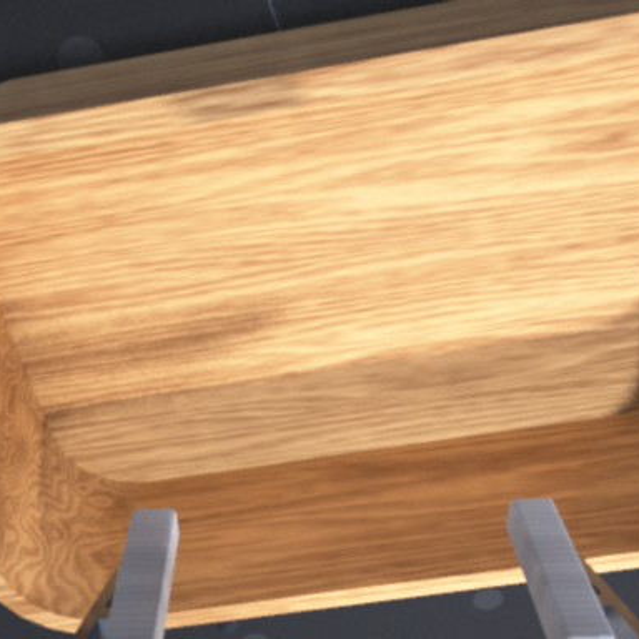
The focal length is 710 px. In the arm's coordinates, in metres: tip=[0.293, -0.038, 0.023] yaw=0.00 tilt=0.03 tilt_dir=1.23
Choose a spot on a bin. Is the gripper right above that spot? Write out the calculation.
Bin: at (312, 307)
Going straight down, the gripper lands at: (313, 284)
Gap right in the picture ~ -0.001 m
Gap up in the picture ~ -0.009 m
Picture right, in the arm's axes = (cos(yaw), sin(yaw)) = (cos(0.00), sin(0.00)) = (1.000, 0.000)
Picture up, in the arm's axes = (-sin(yaw), cos(yaw)) = (0.000, 1.000)
Move = gap right * picture right + gap up * picture up = -0.001 * (1.000, 0.000) + (-0.009) * (0.000, 1.000) = (-0.001, -0.009) m
Target = tip + move = (0.293, -0.038) + (-0.001, -0.009) = (0.292, -0.047) m
Length of the move = sqrt((-0.001)**2 + (-0.009)**2) = 0.009 m
Lined up (within 0.02 m)? 0.009 < 0.02, so yes
